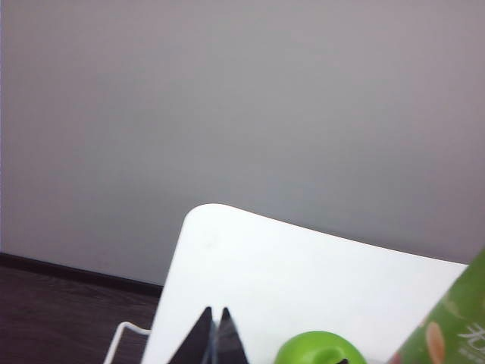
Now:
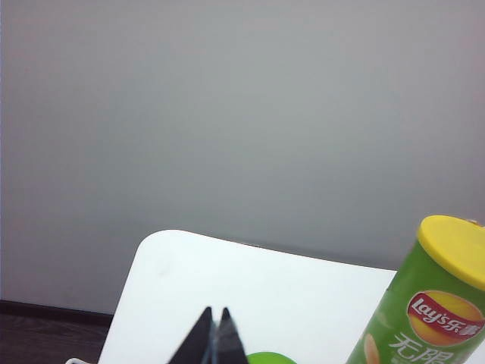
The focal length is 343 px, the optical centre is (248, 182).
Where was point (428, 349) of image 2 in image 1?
out of view
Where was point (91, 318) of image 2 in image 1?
[121, 283]
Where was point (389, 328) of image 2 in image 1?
[460, 318]
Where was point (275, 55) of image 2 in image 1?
[324, 29]
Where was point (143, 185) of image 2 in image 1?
[179, 158]
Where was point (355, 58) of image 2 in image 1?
[409, 34]
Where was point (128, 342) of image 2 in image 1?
[181, 311]
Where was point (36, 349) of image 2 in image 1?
[68, 310]
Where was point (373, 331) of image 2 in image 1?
[440, 319]
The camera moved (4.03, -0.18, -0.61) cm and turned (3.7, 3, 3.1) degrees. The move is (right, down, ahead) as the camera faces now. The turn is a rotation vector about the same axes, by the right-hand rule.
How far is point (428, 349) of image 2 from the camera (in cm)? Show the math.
In image 1: out of view, so can't triangulate
Depth ≈ 23.2 cm
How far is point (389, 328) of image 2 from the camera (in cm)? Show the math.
In image 1: (460, 318)
Lens distortion: small
Without the rotation = (460, 318) rotated by (-3.7, -3, -3.1) degrees = (449, 328)
Shift in x = 449 - 389 = 60 px
Pixels from centre = 449 - 248 = 201 px
Depth = (focal length * move right - pixels from centre * move ahead) / shift = (343 * 4.03 - 201 * (-0.61)) / 60 = (1382.29 - (-122.61)) / 60 = 1504.9 / 60 = 25.1 cm
